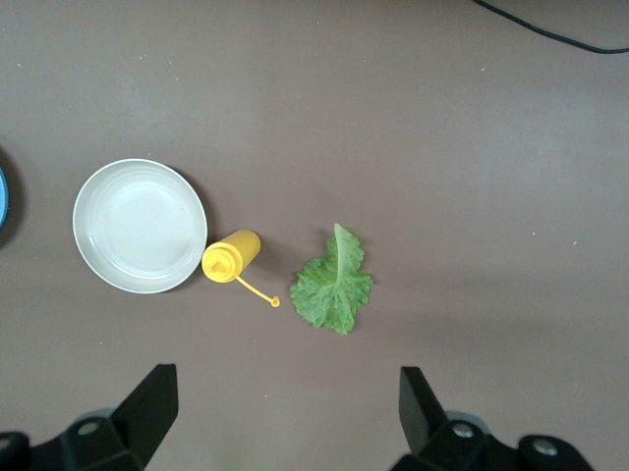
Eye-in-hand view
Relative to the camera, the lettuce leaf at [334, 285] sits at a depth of 55.9 centimetres.
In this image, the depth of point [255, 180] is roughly 56.1 centimetres.
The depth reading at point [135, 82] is 54.4 centimetres.
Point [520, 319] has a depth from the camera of 58.1 centimetres.
